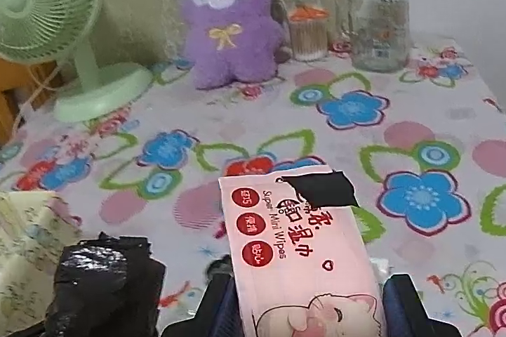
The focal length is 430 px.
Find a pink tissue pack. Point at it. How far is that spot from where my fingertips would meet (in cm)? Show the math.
Where the fingertips would meet: at (313, 296), depth ≈ 12.9 cm
Pink tissue pack: at (311, 312), depth ≈ 11.2 cm
Forward = object depth - fingertip depth = 11.2 - 12.9 = -1.7 cm
Right of the fingertips ≈ -0.1 cm
Down from the fingertips ≈ 0.0 cm
Distance = √(forward² + right² + down²) = √((-1.7)² + (-0.1)² + 0.0²) = 1.7 cm
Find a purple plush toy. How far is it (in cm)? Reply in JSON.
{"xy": [234, 39], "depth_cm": 56.2}
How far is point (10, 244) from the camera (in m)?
0.296
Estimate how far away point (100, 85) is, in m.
0.617
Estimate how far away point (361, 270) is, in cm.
12.2
